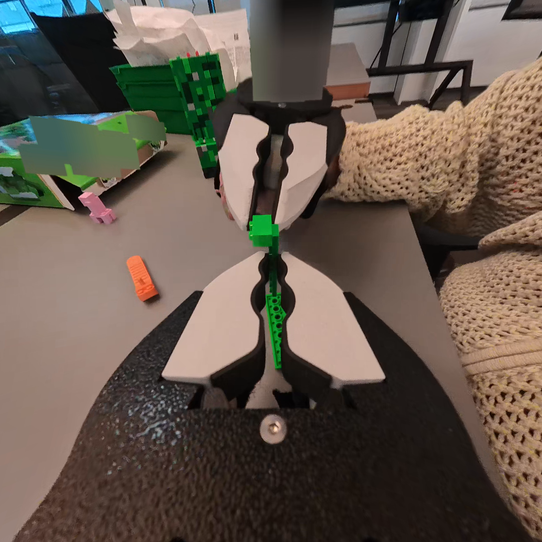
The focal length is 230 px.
Give an estimate of the distance between the surface at (432, 121) and the surface at (173, 45).
=> 43.9 cm
Of the surface at (379, 63) and the surface at (541, 99), which sits deeper in the scene?
=> The surface at (379, 63)
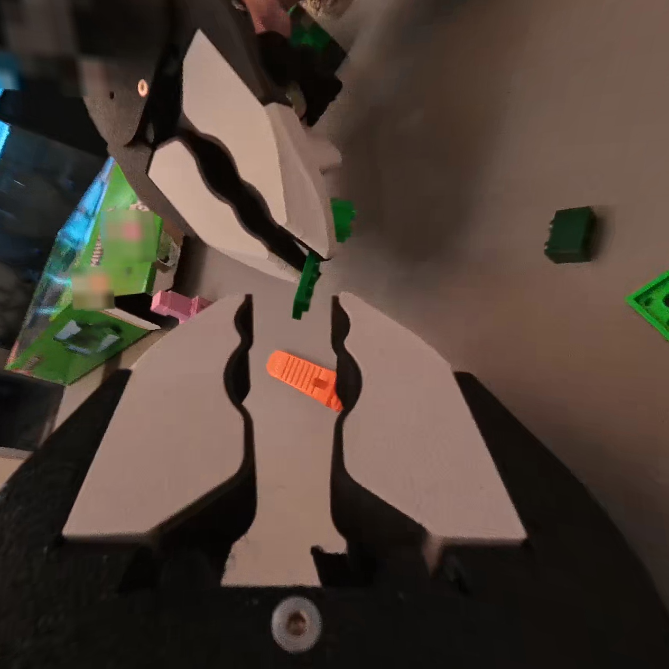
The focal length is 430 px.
Give an estimate of the distance between the surface at (136, 32) and the surface at (403, 273).
=> 14.6 cm
Of the surface at (30, 262) and the surface at (403, 273), which sits deeper in the scene?
=> The surface at (30, 262)
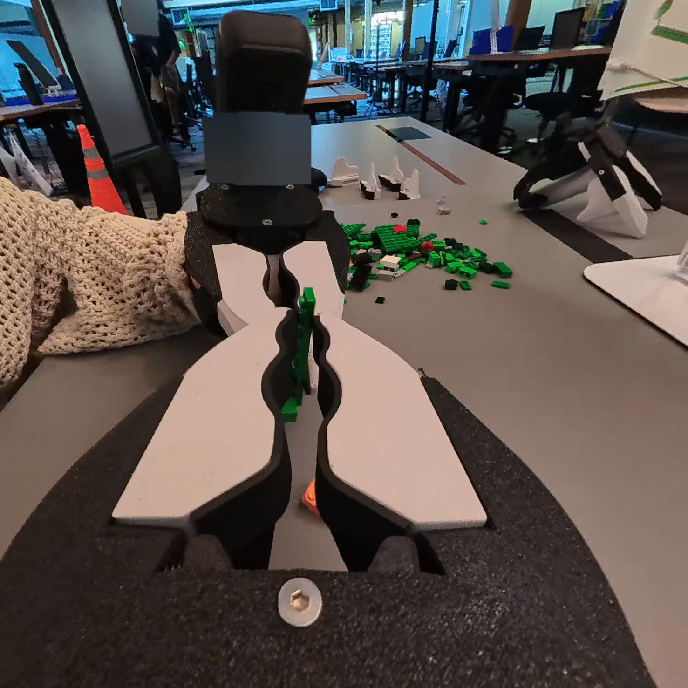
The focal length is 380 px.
Give an estimate of the distance between the surface at (523, 265) and the surface at (405, 312).
=> 16.6 cm
Of the surface at (684, 187) and the surface at (405, 312), which sits deeper in the scene?
=> The surface at (684, 187)
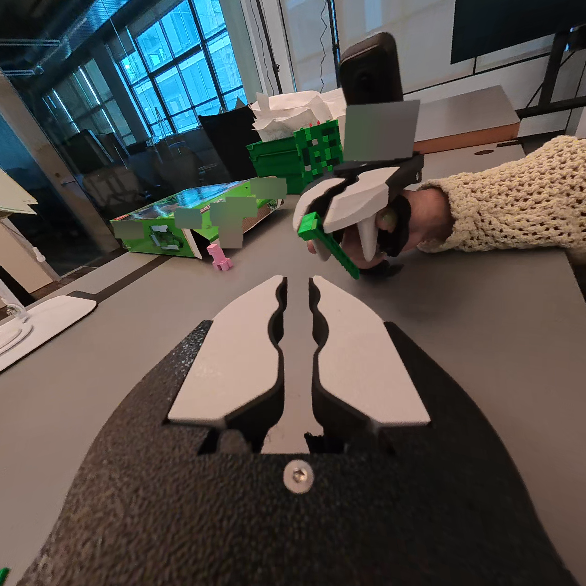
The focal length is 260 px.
Give an estimate of the distance between the surface at (54, 353) and the surface at (421, 71).
=> 426.2 cm
Of the surface at (264, 327) and the surface at (273, 288), which sits deeper in the scene?
=> The surface at (273, 288)
